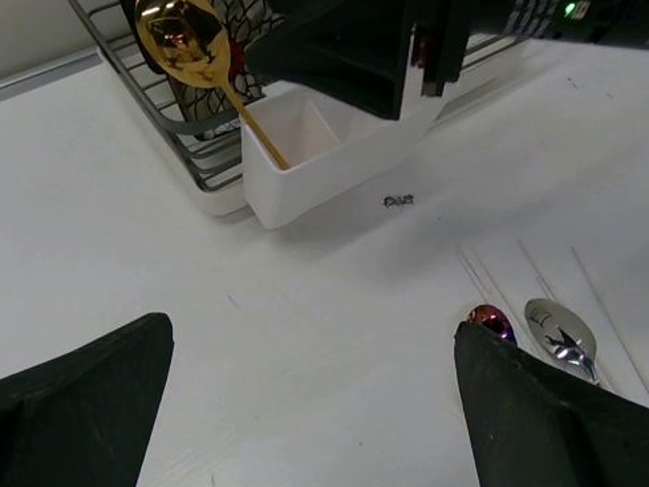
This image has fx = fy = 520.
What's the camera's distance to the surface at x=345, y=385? ~15.0 inches
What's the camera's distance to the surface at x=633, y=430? ~2.7 inches
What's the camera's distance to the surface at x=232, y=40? ~16.2 inches
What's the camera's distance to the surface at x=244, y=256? ~17.2 inches
